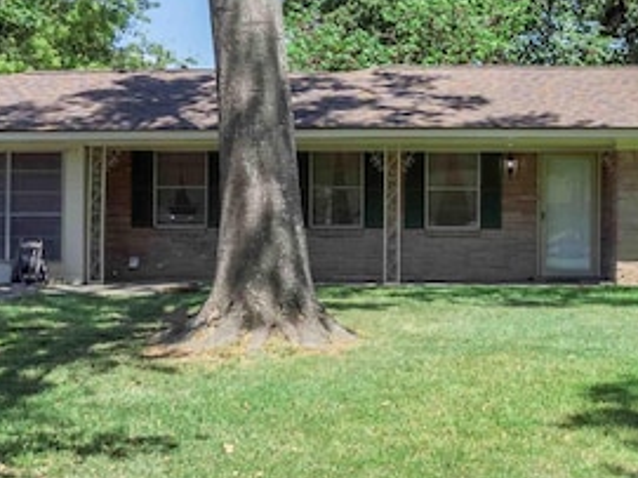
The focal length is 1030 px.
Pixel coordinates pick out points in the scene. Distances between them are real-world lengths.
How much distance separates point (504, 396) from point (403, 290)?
291 inches

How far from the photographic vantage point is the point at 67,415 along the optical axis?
22.9ft

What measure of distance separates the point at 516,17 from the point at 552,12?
7.09 feet

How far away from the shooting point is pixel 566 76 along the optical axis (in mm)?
18328

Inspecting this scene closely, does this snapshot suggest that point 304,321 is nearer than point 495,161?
Yes

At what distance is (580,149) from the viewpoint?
16.2m

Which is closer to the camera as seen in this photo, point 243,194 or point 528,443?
point 528,443

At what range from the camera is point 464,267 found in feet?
54.2

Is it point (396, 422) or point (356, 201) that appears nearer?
point (396, 422)

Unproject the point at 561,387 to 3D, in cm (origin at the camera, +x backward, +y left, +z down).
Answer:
(-736, -175, 107)

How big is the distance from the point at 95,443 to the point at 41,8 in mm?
24596

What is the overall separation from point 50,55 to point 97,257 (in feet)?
44.5

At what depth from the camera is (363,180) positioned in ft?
54.7

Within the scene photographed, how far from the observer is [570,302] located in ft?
42.0

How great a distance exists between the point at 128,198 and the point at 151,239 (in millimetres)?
767

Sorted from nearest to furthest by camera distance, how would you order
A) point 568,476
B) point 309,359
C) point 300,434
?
1. point 568,476
2. point 300,434
3. point 309,359

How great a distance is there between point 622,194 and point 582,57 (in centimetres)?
1259

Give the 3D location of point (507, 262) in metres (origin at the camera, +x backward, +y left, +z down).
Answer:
(-16.40, -3.04, 0.38)

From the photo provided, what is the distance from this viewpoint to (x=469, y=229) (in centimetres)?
1647

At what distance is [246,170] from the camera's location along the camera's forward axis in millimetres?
9874

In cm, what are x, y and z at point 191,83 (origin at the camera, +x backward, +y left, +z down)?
(-1884, 228, -284)

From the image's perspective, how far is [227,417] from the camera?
681cm

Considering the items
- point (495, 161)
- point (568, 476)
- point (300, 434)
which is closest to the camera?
point (568, 476)
